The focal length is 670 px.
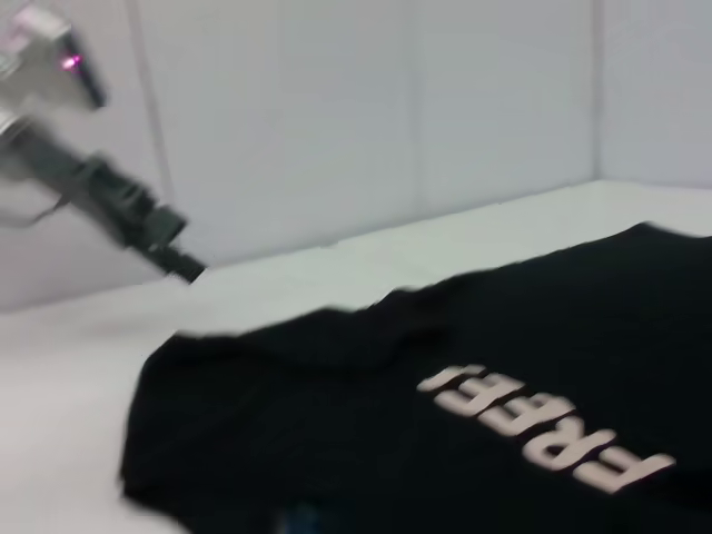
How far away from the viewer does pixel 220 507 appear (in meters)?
0.36

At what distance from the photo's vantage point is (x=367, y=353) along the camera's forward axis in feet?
1.78

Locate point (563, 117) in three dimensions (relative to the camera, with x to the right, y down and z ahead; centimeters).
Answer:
(34.5, -26.1, 116.9)

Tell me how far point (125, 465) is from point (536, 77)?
0.94m

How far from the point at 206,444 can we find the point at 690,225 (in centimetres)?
71.9

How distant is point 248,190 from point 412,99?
0.943 feet

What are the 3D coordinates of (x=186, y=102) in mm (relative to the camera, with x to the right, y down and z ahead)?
(-213, -200, 818)

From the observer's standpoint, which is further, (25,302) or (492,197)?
(492,197)

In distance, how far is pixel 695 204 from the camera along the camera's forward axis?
1.00 meters

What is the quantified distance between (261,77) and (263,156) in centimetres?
9.9

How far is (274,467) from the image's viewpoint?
1.290 ft

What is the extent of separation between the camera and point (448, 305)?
646 millimetres

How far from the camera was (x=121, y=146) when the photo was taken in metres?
0.79

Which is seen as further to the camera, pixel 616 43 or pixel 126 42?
pixel 616 43

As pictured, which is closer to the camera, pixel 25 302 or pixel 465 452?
pixel 465 452

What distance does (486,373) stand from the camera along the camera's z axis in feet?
1.63

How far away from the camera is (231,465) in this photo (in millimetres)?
398
